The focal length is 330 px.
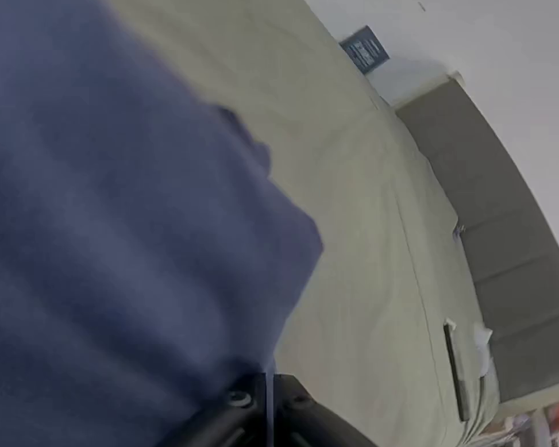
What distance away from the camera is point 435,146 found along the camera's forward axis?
40.99 inches

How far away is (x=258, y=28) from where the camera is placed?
0.327 m

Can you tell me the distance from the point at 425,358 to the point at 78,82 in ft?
1.321

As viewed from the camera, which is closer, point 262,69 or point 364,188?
point 262,69

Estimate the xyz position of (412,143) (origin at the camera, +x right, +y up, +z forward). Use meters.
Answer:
(0.437, 0.264, 1.003)

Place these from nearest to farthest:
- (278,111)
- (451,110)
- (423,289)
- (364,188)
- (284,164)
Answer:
(284,164)
(278,111)
(364,188)
(423,289)
(451,110)

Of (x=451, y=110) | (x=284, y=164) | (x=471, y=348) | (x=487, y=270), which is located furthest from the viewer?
(x=451, y=110)

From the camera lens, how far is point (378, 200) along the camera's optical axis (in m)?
0.404

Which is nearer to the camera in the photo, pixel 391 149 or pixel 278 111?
pixel 278 111

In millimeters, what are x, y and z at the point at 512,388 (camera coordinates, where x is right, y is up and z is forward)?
(570, -394, 596)

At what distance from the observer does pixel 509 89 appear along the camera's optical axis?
122.8 cm

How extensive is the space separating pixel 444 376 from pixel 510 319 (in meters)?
0.460

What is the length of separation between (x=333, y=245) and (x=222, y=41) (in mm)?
195

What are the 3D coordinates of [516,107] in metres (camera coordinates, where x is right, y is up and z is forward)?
(1.201, 0.600, 1.313)

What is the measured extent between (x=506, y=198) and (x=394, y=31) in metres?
0.723

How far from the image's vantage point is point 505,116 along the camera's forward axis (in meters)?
1.368

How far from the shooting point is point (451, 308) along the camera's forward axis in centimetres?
54.8

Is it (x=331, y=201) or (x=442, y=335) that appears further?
(x=442, y=335)

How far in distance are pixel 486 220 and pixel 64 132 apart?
0.997m

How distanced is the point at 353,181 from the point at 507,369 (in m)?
0.682

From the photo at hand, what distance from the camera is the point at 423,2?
935 mm

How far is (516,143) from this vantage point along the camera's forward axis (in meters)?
1.517

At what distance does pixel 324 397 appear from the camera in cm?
17.2
